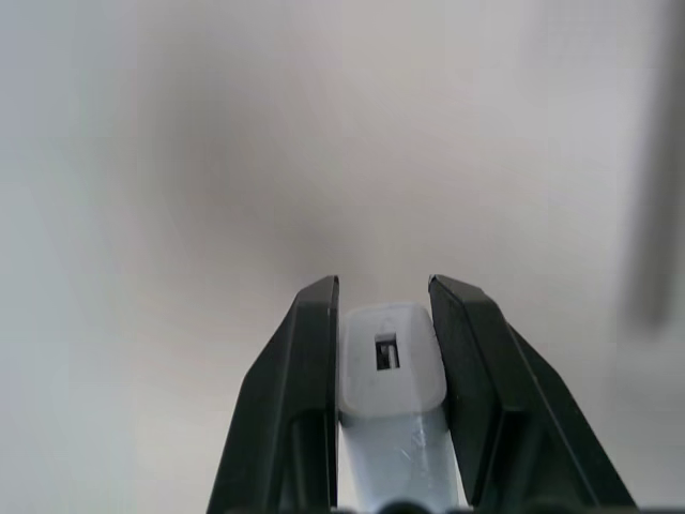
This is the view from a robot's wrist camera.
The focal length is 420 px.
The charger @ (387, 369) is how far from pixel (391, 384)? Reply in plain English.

It comes to 0.4 cm.

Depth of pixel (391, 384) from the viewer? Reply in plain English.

The camera is 7.8 cm from pixel (391, 384).

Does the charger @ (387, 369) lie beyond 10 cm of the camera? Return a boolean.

False

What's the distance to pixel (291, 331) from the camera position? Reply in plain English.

7.3 cm, roughly.

